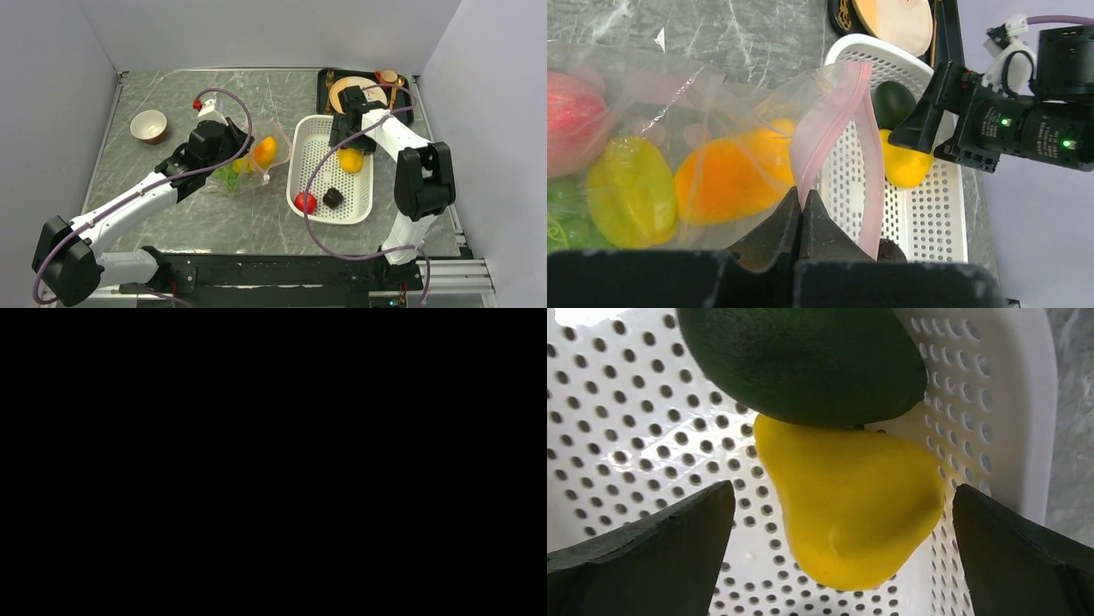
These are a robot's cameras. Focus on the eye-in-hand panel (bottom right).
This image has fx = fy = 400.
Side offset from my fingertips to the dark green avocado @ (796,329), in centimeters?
left 1.2 centimeters

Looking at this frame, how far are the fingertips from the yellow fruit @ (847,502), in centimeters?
1.0 centimeters

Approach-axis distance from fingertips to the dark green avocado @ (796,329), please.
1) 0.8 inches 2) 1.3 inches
1)

